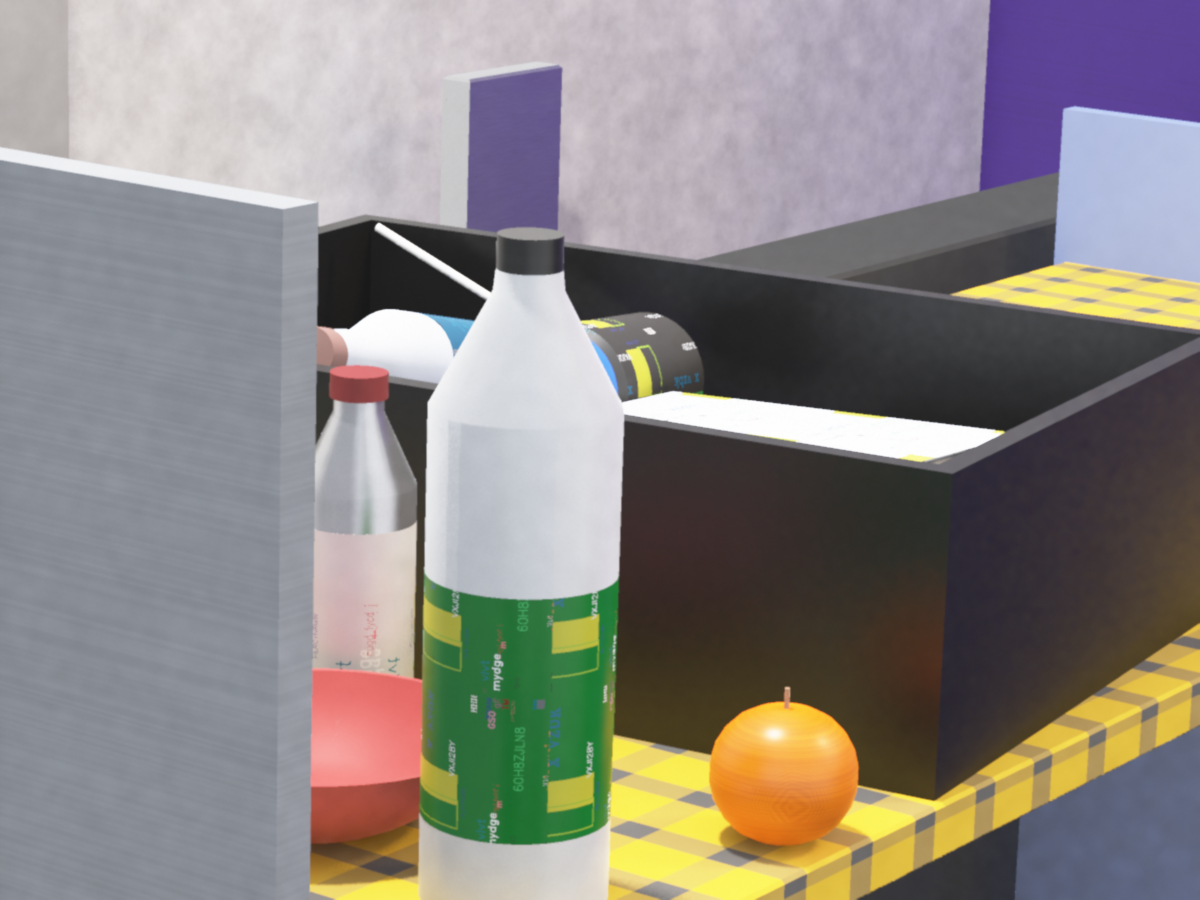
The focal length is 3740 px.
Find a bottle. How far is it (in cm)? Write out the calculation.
Location: (363, 533)
Opposite edges: (363, 670), (367, 366)
Span in pixels = √((367 - 363)² + (670 - 366)²) = 304 px
True span ≈ 15.6 cm
Depth = focal length × true span / span in pixels = 3740 × 15.6 / 304 = 191.9 cm
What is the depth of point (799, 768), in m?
1.775
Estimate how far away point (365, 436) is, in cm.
190.0
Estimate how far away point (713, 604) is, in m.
1.918
